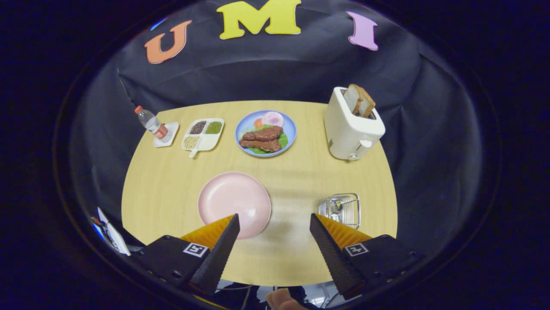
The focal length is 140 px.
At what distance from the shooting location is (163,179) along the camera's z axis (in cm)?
36.9

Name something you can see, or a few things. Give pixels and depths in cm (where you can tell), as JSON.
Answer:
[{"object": "white toaster", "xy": [350, 129], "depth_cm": 31.0}, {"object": "pink plate", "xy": [234, 204], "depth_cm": 34.1}, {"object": "wire cutlery holder", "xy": [340, 209]}, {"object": "small water bottle", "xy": [151, 124]}, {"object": "wooden table", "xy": [171, 181], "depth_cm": 36.9}]

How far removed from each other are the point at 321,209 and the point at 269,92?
0.644 meters

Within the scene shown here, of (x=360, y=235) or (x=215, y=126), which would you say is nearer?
(x=360, y=235)

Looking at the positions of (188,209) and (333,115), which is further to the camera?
(333,115)

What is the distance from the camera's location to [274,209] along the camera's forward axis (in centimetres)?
34.2

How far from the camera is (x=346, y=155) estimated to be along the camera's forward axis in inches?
15.66

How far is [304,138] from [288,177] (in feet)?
0.572

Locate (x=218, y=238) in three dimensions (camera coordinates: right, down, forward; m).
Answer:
(-0.048, 0.072, 0.084)

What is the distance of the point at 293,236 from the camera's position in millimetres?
298

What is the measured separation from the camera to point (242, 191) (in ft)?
1.190

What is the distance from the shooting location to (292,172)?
40.6cm

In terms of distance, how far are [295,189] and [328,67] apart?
62.8 centimetres

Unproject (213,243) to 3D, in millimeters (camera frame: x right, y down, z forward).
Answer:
(-49, 72, 74)

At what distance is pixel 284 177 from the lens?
396 millimetres

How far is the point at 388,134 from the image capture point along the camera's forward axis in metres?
0.709

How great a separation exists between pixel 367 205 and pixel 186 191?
1.862 ft

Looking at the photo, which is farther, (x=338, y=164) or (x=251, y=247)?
(x=338, y=164)
